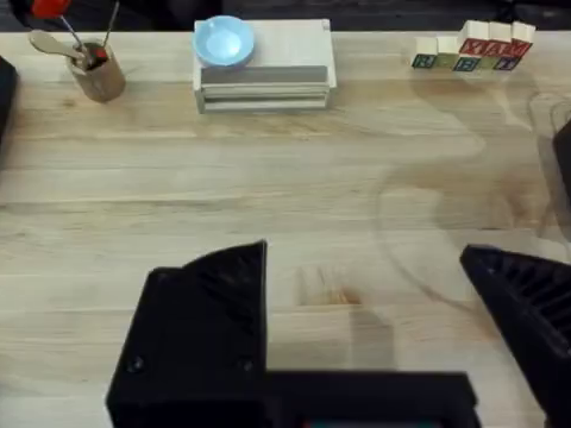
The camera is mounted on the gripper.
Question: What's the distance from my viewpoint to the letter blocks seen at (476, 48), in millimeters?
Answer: Estimated at 609 millimeters.

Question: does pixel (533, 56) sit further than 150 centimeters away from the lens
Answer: No.

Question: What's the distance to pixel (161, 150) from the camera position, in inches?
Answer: Pixel (161, 150) sits about 22.7 inches away.

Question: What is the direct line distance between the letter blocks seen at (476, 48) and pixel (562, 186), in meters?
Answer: Close to 0.219 meters.

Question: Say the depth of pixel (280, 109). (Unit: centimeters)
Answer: Around 60.3 centimeters.

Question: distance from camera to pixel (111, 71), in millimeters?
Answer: 563 millimeters.

